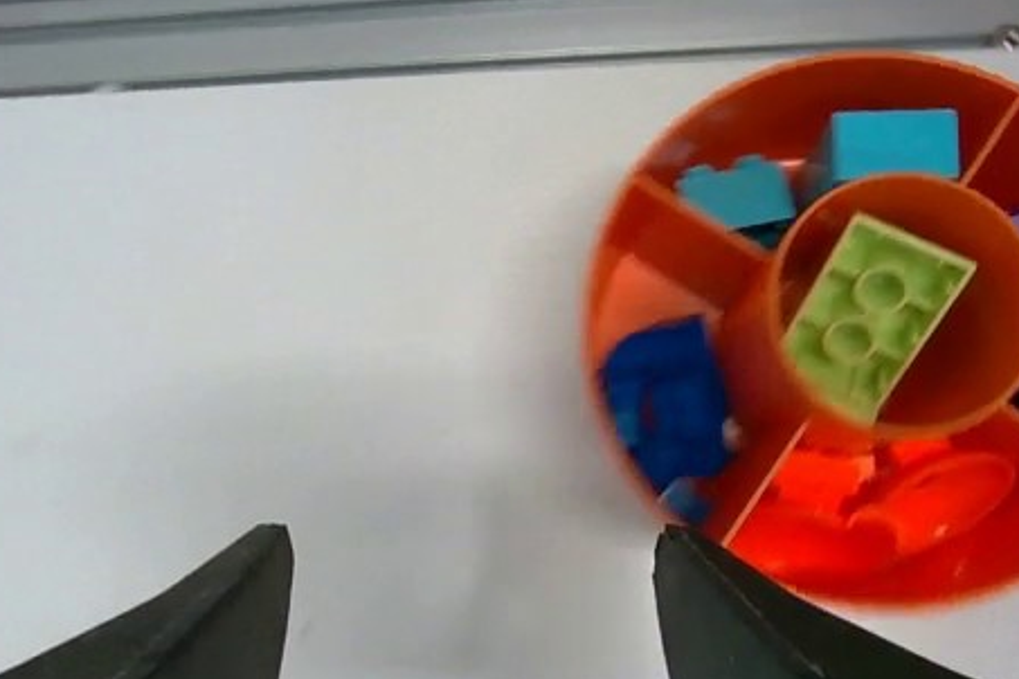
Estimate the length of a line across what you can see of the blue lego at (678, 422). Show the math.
Actual size ≈ 3.4 cm
Edge pixels: (620, 440), (728, 408)
Size in the image = √((728 − 620)² + (440 − 408)²) = 113 px
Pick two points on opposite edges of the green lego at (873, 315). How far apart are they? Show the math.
Actual size ≈ 3.2 cm
Edge pixels: (815, 280), (923, 345)
Size in the image = √((923 − 815)² + (345 − 280)²) = 126 px
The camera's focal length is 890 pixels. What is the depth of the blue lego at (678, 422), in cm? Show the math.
Depth = focal length × actual size / size in the image = 890 × 3.4 / 113 = 26.8 cm
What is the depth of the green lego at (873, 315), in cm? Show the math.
Depth = focal length × actual size / size in the image = 890 × 3.2 / 126 = 22.6 cm
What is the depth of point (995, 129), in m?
0.230
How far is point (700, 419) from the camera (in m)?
0.267
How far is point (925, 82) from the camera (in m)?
0.238
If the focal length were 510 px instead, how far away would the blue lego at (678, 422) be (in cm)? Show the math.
Depth = focal length × actual size / size in the image = 510 × 3.4 / 113 = 15.3 cm
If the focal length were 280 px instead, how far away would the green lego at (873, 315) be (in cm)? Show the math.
Depth = focal length × actual size / size in the image = 280 × 3.2 / 126 = 7.1 cm
